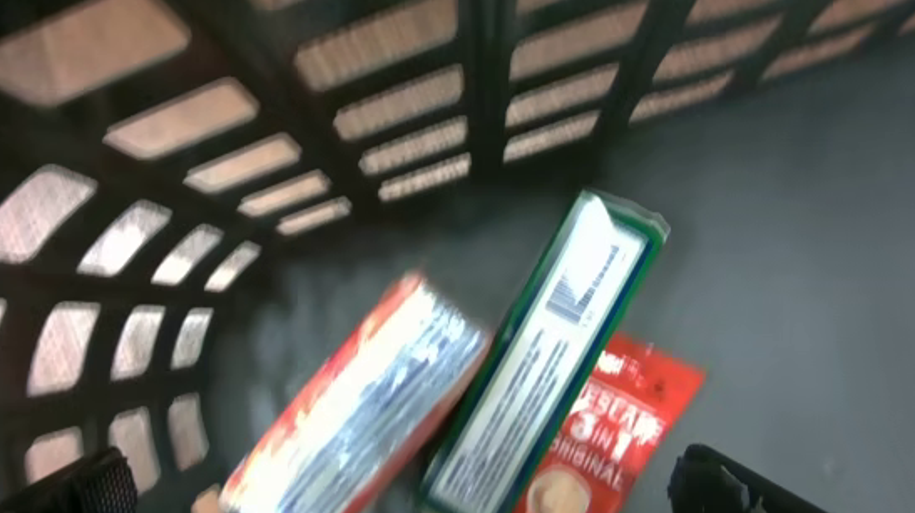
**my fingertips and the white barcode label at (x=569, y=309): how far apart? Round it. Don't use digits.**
seven centimetres

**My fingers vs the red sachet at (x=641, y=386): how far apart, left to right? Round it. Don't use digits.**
right by seven centimetres

